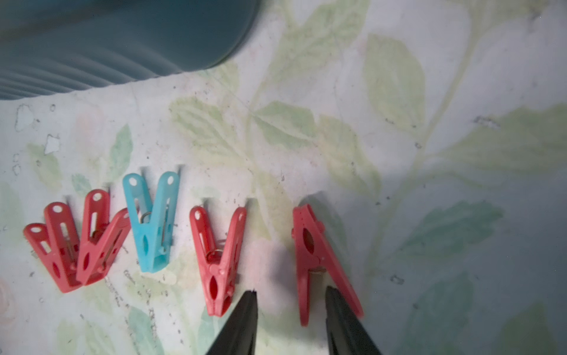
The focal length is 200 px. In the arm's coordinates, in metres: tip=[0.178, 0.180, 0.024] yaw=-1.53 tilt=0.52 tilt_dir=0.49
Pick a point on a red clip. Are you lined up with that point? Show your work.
Red clip: pixel (101, 243)
Where the gripper would land: (293, 283)
Offset right in the image ≈ -0.117 m
Offset up in the image ≈ 0.016 m
Image right, in the arm's axes = (cos(yaw), sin(yaw)) = (cos(-1.53), sin(-1.53)) = (0.041, -0.999)
Image up, in the arm's axes = (-sin(yaw), cos(yaw)) = (0.999, 0.041)
Move = offset right × image right + offset up × image up = -0.117 × (0.041, -0.999) + 0.016 × (0.999, 0.041) = (0.011, 0.118) m
Goal = tip + move = (0.178, 0.180) + (0.011, 0.118) = (0.189, 0.298) m
Distance to move = √(0.011² + 0.118²) = 0.119 m
Lined up (within 0.02 m)? 0.119 ≥ 0.02, so no
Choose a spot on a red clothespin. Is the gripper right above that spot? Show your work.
Red clothespin: pixel (316, 256)
Where the gripper would land: (293, 283)
Offset right in the image ≈ 0.013 m
Offset up in the image ≈ 0.018 m
Image right, in the arm's axes = (cos(yaw), sin(yaw)) = (cos(-1.53), sin(-1.53)) = (0.041, -0.999)
Image up, in the arm's axes = (-sin(yaw), cos(yaw)) = (0.999, 0.041)
Move = offset right × image right + offset up × image up = 0.013 × (0.041, -0.999) + 0.018 × (0.999, 0.041) = (0.019, -0.012) m
Goal = tip + move = (0.178, 0.180) + (0.019, -0.012) = (0.197, 0.168) m
Distance to move = √(0.019² + (-0.012)²) = 0.022 m
Lined up (within 0.02 m)? 0.022 ≥ 0.02, so no
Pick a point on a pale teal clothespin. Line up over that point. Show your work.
Pale teal clothespin: pixel (152, 228)
Where the gripper would land: (293, 283)
Offset right in the image ≈ -0.080 m
Offset up in the image ≈ 0.026 m
Image right, in the arm's axes = (cos(yaw), sin(yaw)) = (cos(-1.53), sin(-1.53)) = (0.041, -0.999)
Image up, in the arm's axes = (-sin(yaw), cos(yaw)) = (0.999, 0.041)
Move = offset right × image right + offset up × image up = -0.080 × (0.041, -0.999) + 0.026 × (0.999, 0.041) = (0.023, 0.081) m
Goal = tip + move = (0.178, 0.180) + (0.023, 0.081) = (0.201, 0.261) m
Distance to move = √(0.023² + 0.081²) = 0.084 m
Lined up before the move (within 0.02 m)? 0.084 ≥ 0.02, so no
